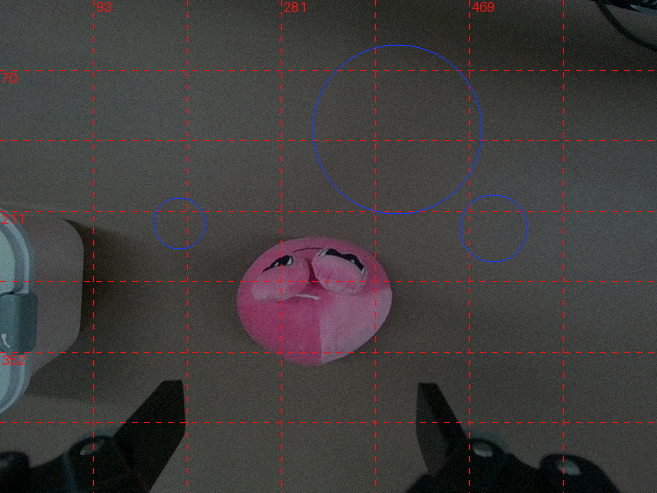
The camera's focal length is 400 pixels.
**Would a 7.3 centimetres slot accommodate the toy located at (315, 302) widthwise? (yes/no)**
no

